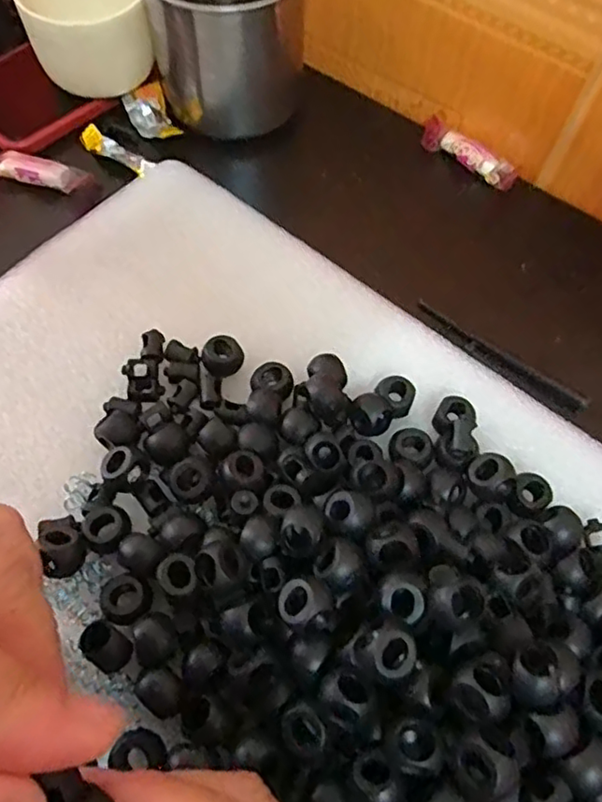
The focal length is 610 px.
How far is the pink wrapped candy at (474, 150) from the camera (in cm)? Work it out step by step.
Endpoints: (424, 127), (513, 184)
Actual span ≈ 5.9 cm
Span in pixels = sqrt((513 - 424)^2 + (184 - 127)^2) = 106 px
Depth = focal length * actual span / span in pixels = 610 * 5.9 / 106 = 34.0 cm
